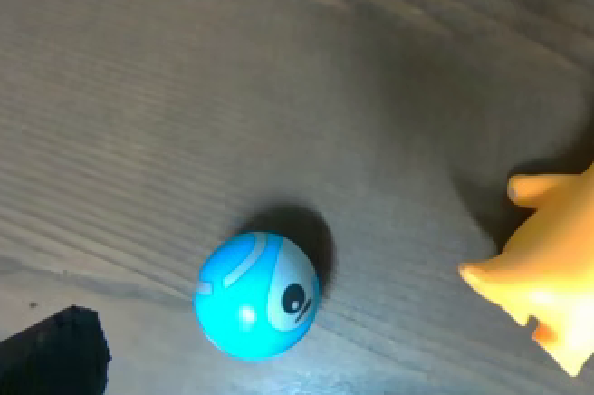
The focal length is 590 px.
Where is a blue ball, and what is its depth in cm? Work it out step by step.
Location: (258, 287)
Edge pixels: (212, 341), (301, 251)
Apparent size = sqrt((301 - 212)**2 + (341 - 251)**2) = 127 px
Real size ~ 5.6 cm
Depth = focal length * real size / apparent size = 590 * 5.6 / 127 = 26.0 cm
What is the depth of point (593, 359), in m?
0.305
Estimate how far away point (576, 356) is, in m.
0.256
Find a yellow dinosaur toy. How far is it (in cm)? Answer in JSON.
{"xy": [589, 258], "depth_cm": 25.6}
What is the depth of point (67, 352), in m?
0.086
